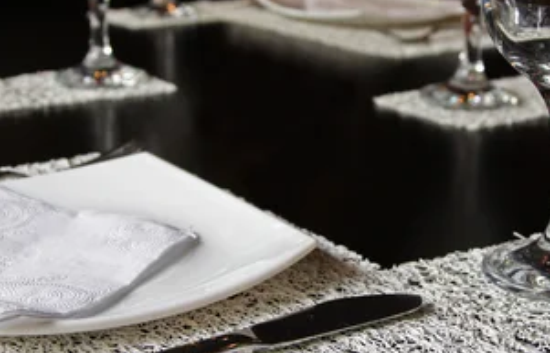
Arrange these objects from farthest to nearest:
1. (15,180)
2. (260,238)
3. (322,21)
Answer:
1. (322,21)
2. (15,180)
3. (260,238)

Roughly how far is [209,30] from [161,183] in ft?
2.50

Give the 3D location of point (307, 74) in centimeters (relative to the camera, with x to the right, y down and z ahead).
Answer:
(3, -11, 127)

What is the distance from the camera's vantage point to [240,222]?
71 cm

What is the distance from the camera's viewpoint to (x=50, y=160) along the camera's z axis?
943 millimetres

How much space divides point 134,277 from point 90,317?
44 mm

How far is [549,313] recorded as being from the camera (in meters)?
0.63

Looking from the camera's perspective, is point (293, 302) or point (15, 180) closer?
point (293, 302)

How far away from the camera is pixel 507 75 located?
1.25 metres

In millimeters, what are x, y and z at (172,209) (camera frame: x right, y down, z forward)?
(-62, 20, 745)

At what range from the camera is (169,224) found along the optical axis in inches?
27.9

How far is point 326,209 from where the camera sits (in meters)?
0.82

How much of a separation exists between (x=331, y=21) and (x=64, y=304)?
3.05 ft

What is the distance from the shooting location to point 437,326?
0.62 m

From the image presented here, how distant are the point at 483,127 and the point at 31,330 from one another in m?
0.56

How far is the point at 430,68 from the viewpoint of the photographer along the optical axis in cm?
130

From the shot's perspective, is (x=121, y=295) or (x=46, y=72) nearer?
(x=121, y=295)

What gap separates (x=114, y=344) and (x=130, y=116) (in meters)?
0.52

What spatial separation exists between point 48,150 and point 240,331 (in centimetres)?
42

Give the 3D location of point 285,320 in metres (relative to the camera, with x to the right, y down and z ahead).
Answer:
(0.01, 0.07, 0.60)

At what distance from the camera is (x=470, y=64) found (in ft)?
3.76

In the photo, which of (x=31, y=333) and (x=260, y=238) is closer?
(x=31, y=333)

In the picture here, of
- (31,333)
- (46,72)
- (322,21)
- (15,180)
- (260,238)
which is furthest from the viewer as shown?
(322,21)
